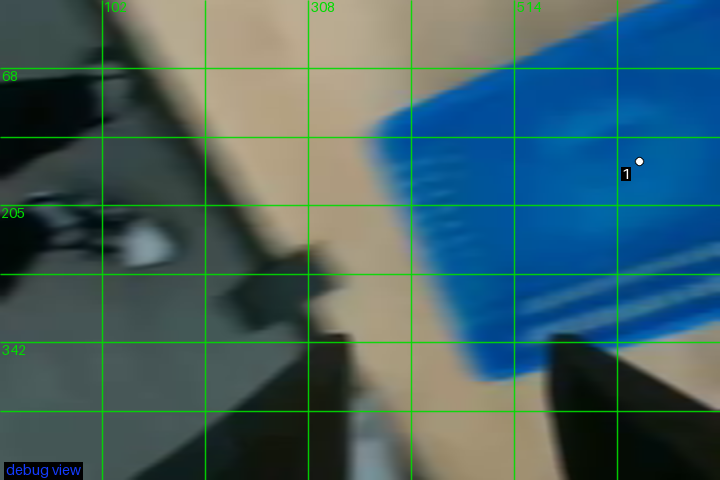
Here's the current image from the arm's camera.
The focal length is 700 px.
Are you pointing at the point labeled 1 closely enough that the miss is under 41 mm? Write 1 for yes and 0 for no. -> 0
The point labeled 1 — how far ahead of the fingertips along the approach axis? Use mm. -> 189 mm
